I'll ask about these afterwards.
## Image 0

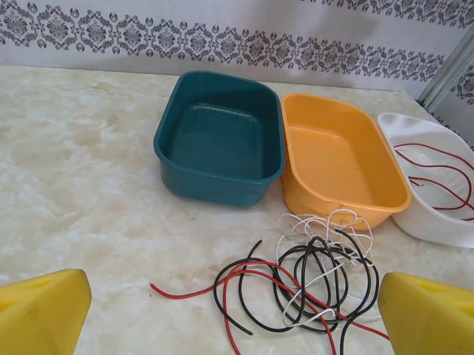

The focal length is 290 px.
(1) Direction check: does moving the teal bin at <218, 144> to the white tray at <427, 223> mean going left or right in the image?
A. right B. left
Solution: A.
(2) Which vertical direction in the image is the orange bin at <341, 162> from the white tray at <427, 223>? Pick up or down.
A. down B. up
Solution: B.
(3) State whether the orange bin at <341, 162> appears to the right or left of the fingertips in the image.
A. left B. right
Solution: B.
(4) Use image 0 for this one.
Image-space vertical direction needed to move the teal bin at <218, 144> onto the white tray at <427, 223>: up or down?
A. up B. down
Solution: B.
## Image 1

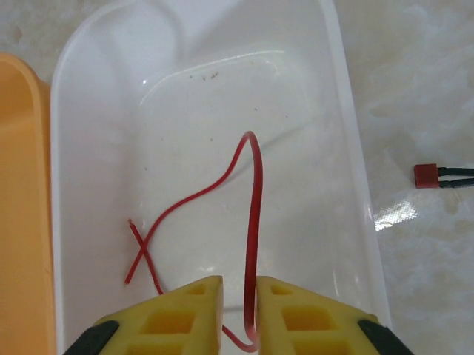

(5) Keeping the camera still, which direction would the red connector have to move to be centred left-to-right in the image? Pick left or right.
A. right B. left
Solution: B.
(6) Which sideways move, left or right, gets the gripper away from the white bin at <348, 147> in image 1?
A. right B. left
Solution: B.
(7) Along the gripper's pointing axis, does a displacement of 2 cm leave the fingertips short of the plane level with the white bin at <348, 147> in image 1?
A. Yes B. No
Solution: A.
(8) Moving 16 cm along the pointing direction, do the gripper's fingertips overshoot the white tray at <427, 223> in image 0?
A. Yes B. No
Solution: B.
